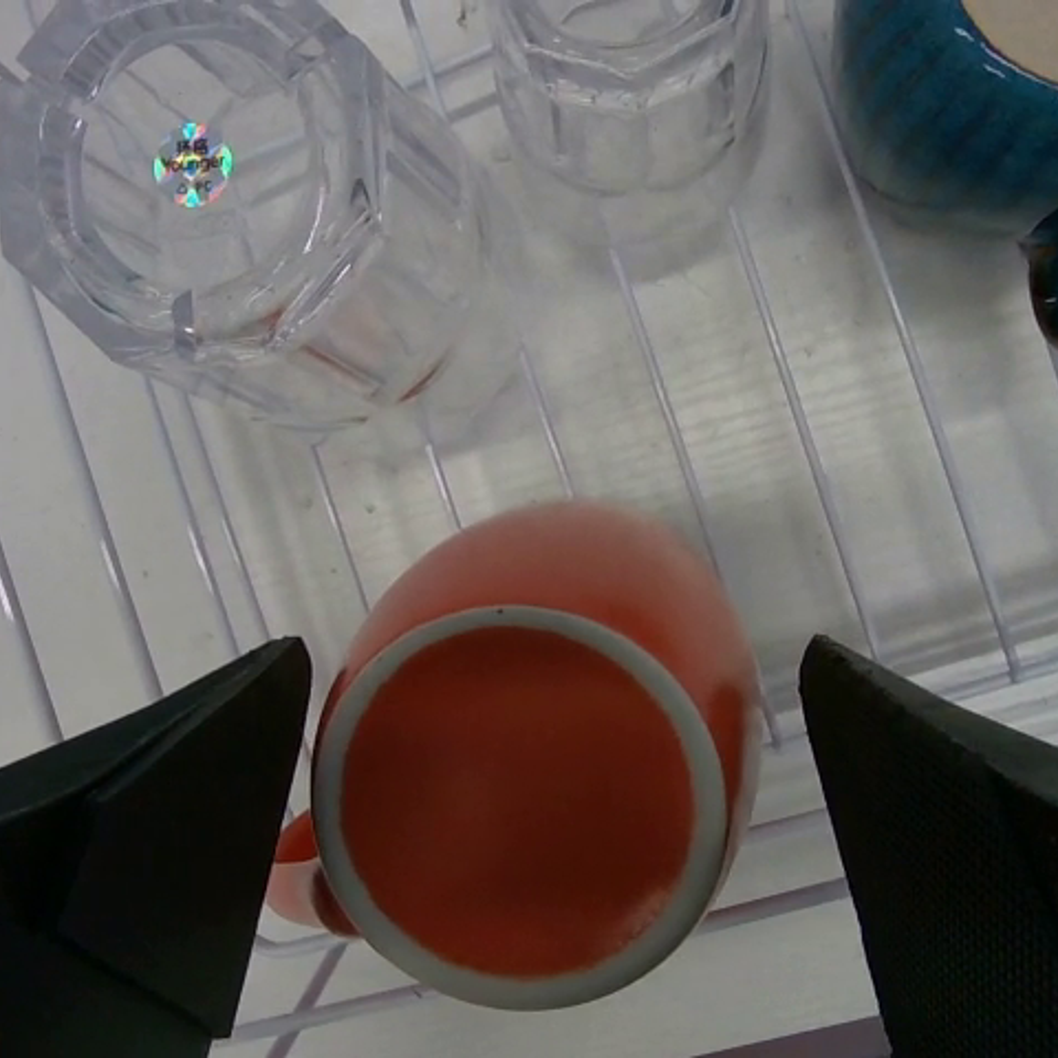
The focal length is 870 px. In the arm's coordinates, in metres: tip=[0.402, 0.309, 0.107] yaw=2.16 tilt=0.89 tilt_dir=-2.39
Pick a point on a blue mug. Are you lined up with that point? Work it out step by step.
Blue mug: pixel (977, 142)
Spot straight below the gripper: (549, 647)
Gap right in the picture ≈ 0.074 m
Gap up in the picture ≈ 0.089 m
Picture right, in the arm's axes = (cos(yaw), sin(yaw)) = (cos(2.16), sin(2.16)) = (-0.556, 0.831)
Picture up, in the arm's axes = (-sin(yaw), cos(yaw)) = (-0.831, -0.556)
Move = gap right × picture right + gap up × picture up = 0.074 × (-0.556, 0.831) + 0.089 × (-0.831, -0.556) = (-0.115, 0.012) m
Target = tip + move = (0.402, 0.309) + (-0.115, 0.012) = (0.287, 0.321) m
Distance to move = √((-0.115)² + 0.012²) = 0.116 m
Lined up (within 0.02 m)? 0.116 ≥ 0.02, so no
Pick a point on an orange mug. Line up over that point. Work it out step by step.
Orange mug: pixel (536, 743)
Spot straight below the gripper: (549, 647)
Gap right in the picture ≈ 0.005 m
Gap up in the picture ≈ -0.008 m
Picture right, in the arm's axes = (cos(yaw), sin(yaw)) = (cos(2.16), sin(2.16)) = (-0.556, 0.831)
Picture up, in the arm's axes = (-sin(yaw), cos(yaw)) = (-0.831, -0.556)
Move = gap right × picture right + gap up × picture up = 0.005 × (-0.556, 0.831) + (-0.008) × (-0.831, -0.556) = (0.004, 0.009) m
Target = tip + move = (0.402, 0.309) + (0.004, 0.009) = (0.406, 0.318) m
Distance to move = √(0.004² + 0.009²) = 0.010 m
Lined up before moving (within 0.02 m)? 0.010 < 0.02, so yes
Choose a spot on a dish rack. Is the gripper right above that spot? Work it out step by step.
Dish rack: pixel (832, 391)
Spot straight below the gripper: (549, 647)
Gap right in the picture ≈ 0.056 m
Gap up in the picture ≈ 0.057 m
Picture right, in the arm's axes = (cos(yaw), sin(yaw)) = (cos(2.16), sin(2.16)) = (-0.556, 0.831)
Picture up, in the arm's axes = (-sin(yaw), cos(yaw)) = (-0.831, -0.556)
Move = gap right × picture right + gap up × picture up = 0.056 × (-0.556, 0.831) + 0.057 × (-0.831, -0.556) = (-0.079, 0.015) m
Target = tip + move = (0.402, 0.309) + (-0.079, 0.015) = (0.323, 0.324) m
Distance to move = √((-0.079)² + 0.015²) = 0.080 m
Lined up (within 0.02 m)? 0.080 ≥ 0.02, so no
